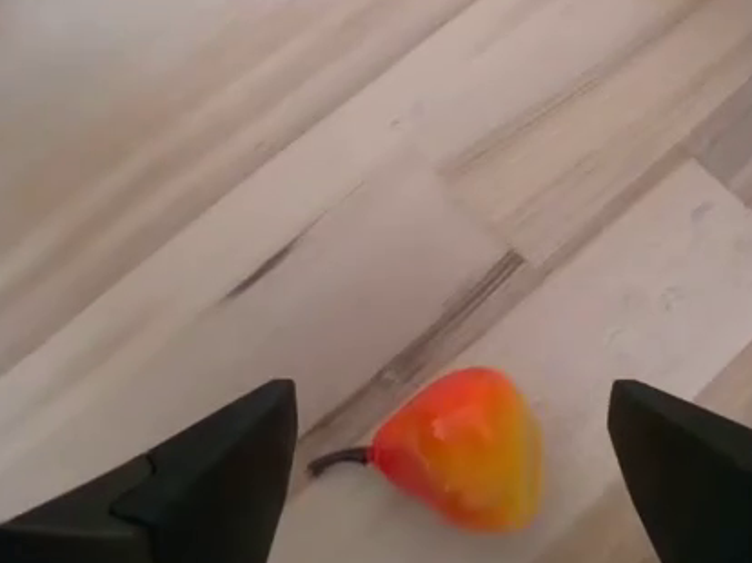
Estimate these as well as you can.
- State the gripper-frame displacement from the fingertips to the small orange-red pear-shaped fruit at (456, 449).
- Left: 0 mm / down: 6 mm / back: 4 mm.
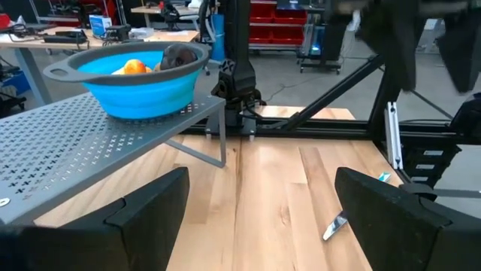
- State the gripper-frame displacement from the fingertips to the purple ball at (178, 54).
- Left: 102 mm / up: 49 mm / forward: 265 mm.
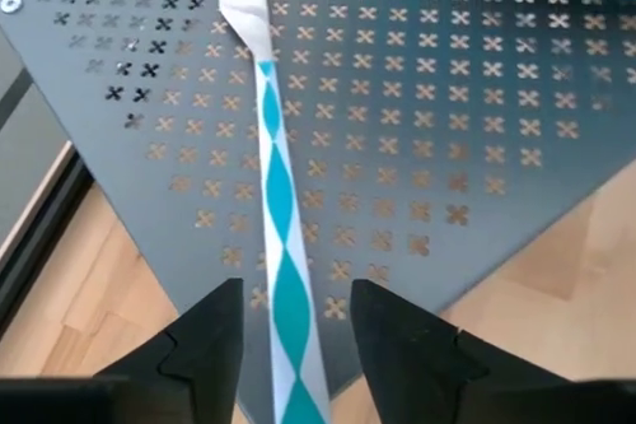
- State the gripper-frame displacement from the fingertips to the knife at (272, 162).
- Left: 7 mm / up: 31 mm / forward: 33 mm.
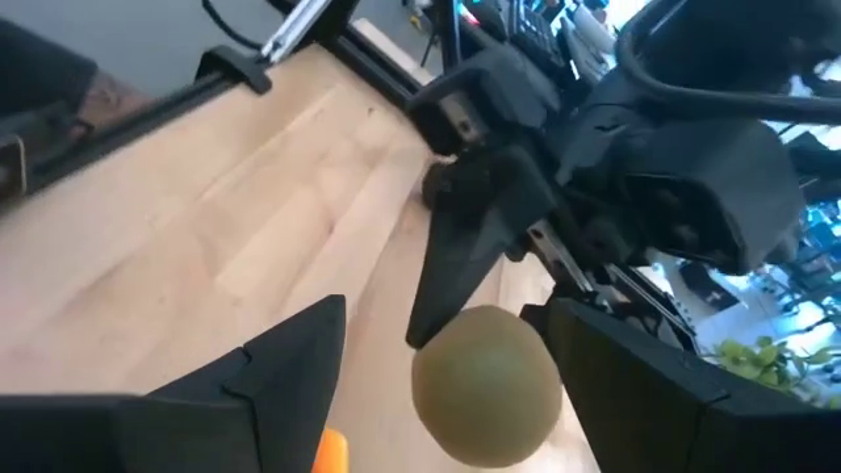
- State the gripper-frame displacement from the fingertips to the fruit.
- Right: 10 mm / down: 28 mm / forward: 8 mm.
